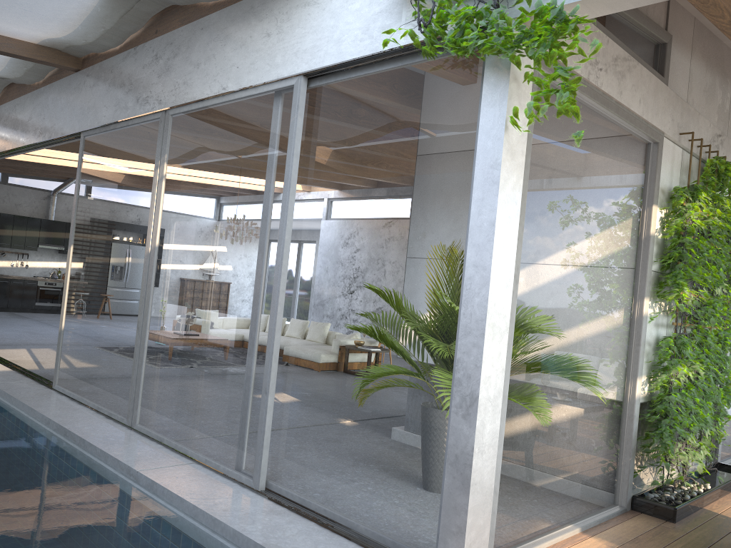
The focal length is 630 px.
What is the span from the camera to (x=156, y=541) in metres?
3.35

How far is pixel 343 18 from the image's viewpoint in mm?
3892

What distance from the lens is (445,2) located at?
3178mm

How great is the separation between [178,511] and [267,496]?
55 centimetres

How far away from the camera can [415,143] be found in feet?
11.6

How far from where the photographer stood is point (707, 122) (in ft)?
16.6

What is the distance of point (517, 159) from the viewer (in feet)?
10.2

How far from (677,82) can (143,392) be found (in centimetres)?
483

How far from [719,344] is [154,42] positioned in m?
5.42

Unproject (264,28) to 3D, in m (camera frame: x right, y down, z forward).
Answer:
(-0.72, -1.74, 4.49)

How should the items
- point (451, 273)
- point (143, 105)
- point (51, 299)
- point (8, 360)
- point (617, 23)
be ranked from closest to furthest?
point (451, 273)
point (617, 23)
point (143, 105)
point (8, 360)
point (51, 299)

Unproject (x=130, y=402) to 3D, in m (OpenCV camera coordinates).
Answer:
(-2.01, 1.10, 5.41)

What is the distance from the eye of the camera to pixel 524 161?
124 inches

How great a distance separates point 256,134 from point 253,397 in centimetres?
182

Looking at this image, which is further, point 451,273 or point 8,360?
point 8,360

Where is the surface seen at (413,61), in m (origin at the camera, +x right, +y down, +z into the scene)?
(0.27, -1.20, 3.58)

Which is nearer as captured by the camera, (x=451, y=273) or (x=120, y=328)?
(x=451, y=273)

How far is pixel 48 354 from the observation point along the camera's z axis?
8.96m

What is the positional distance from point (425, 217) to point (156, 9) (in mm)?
3683

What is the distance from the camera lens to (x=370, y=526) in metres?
3.51

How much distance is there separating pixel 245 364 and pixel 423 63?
2268mm

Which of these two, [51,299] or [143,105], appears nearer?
[143,105]

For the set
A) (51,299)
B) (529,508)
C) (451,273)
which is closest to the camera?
(451,273)
